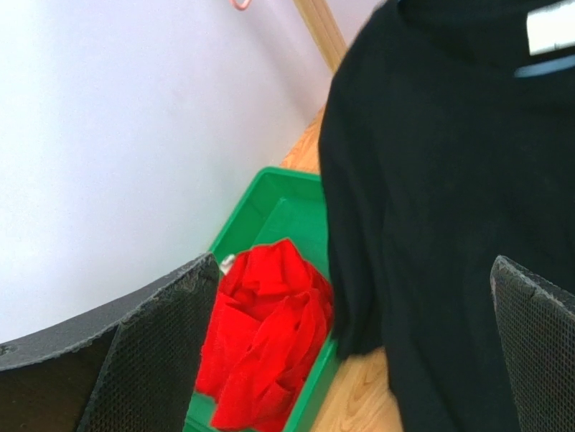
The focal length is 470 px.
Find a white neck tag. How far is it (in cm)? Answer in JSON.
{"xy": [552, 21], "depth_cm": 30.1}
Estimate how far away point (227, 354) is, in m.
0.53
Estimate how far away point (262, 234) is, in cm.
71.9
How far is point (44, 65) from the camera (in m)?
0.49
